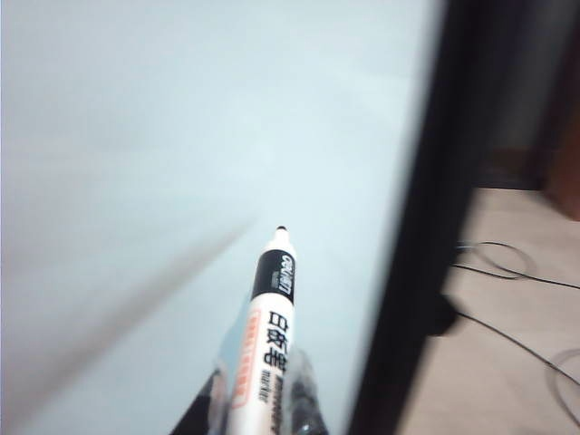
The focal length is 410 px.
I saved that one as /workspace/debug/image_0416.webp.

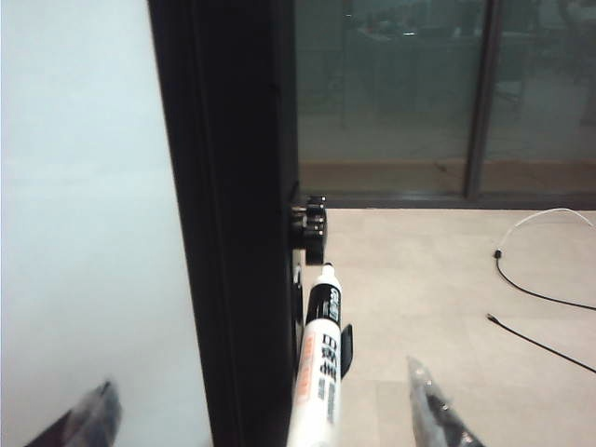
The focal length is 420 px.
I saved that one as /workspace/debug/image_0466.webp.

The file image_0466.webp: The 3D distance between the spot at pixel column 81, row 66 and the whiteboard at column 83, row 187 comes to 3.8cm.
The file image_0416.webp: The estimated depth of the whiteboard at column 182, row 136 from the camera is 18.6cm.
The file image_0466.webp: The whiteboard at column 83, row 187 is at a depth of 14.0cm.
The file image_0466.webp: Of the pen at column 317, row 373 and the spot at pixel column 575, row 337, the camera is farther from the spot at pixel column 575, row 337.
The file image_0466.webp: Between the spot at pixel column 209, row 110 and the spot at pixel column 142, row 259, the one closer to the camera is the spot at pixel column 209, row 110.
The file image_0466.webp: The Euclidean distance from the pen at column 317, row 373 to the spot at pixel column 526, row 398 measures 135.4cm.
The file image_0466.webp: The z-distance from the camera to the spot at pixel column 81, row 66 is 12.4cm.
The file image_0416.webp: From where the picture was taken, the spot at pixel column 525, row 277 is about 189.8cm away.
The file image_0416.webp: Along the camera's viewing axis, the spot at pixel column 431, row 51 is 18.0cm out.
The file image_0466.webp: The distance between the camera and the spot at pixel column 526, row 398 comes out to 124.1cm.
